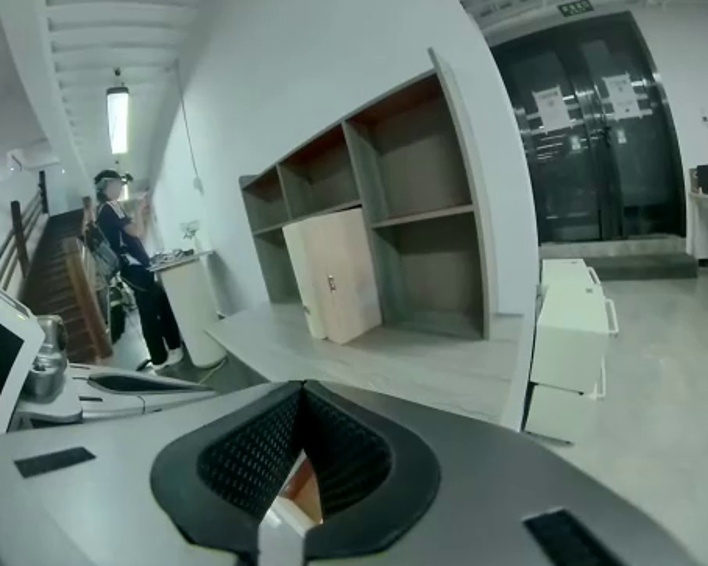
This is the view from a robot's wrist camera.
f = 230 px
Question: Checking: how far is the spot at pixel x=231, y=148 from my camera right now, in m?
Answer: About 1.009m from the camera.

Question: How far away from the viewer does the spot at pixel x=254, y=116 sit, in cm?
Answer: The depth is 82.4cm.

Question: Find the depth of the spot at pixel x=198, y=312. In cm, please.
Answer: It's roughly 125.0cm from the lens.

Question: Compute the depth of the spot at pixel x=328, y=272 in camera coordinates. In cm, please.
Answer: 53.0cm.

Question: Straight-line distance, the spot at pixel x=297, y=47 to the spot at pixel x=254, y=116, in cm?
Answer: Roughly 35.7cm.

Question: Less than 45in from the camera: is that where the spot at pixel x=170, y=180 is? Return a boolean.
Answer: False

